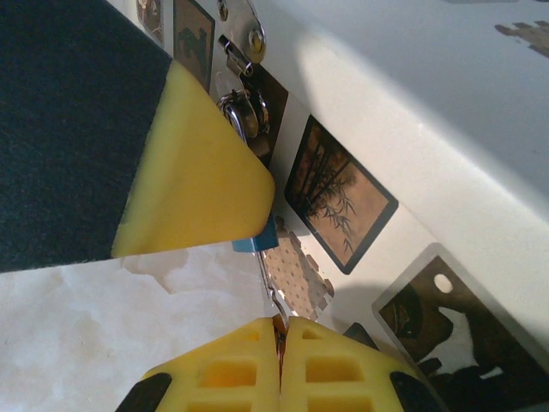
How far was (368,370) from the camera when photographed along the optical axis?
0.212 feet

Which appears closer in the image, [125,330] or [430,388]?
[430,388]

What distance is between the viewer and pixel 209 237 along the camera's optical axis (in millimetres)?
68

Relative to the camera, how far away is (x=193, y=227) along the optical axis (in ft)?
0.208

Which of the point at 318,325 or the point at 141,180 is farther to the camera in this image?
the point at 318,325

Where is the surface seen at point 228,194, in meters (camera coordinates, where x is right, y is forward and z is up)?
(-0.009, 0.069, 0.003)

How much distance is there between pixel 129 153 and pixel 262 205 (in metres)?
0.036

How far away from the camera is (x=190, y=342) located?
0.166 m

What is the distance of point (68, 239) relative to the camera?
0.051m

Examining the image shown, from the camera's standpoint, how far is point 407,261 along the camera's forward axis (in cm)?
6.2

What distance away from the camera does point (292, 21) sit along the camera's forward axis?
62 mm

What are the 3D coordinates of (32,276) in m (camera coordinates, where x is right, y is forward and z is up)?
(-0.139, 0.191, -0.038)

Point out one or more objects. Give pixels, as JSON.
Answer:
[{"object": "key", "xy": [268, 287]}]

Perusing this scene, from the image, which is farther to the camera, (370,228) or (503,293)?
(370,228)

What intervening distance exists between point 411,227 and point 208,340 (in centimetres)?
13.7

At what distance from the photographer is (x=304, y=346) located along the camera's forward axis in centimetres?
7.4

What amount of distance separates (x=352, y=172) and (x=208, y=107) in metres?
0.031

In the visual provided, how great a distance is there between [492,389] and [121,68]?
80 millimetres
